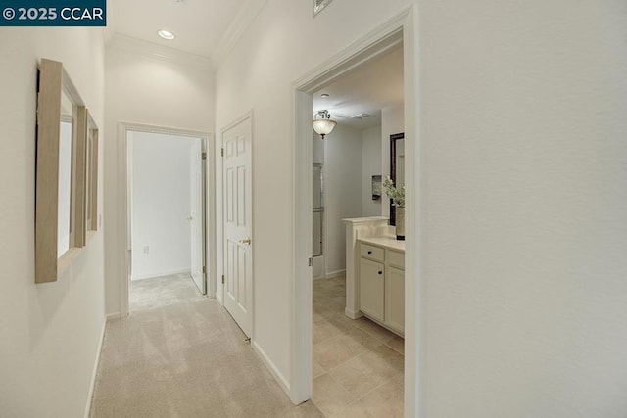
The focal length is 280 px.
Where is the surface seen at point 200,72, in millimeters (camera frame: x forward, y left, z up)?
(3301, 1352, 1627)

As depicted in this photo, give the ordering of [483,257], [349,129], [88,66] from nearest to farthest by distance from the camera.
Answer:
[483,257], [88,66], [349,129]

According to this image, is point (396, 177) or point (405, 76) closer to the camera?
point (405, 76)

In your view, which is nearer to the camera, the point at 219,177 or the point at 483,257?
the point at 483,257

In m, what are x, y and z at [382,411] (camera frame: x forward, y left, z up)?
(1.69, -0.42, -1.24)

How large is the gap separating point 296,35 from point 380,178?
3.10 m

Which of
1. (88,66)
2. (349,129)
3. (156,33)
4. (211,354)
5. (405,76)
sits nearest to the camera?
(405,76)

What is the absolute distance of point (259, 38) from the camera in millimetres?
2219

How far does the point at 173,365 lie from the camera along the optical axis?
2.13m

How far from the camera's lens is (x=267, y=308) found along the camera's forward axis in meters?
2.11

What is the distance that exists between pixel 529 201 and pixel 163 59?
3.64 meters

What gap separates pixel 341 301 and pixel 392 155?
6.34 ft

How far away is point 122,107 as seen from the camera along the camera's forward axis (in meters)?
2.89

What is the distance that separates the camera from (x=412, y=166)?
3.27ft

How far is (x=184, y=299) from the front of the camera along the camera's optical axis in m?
3.47

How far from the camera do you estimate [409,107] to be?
100 centimetres

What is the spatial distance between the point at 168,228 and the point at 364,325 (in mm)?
3458

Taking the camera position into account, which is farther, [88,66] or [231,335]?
[231,335]

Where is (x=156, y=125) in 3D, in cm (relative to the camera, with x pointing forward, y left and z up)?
(304, 173, 92)

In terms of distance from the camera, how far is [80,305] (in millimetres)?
1552

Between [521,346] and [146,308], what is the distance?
355cm

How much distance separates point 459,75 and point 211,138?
3075mm

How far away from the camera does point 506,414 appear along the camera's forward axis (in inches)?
30.4
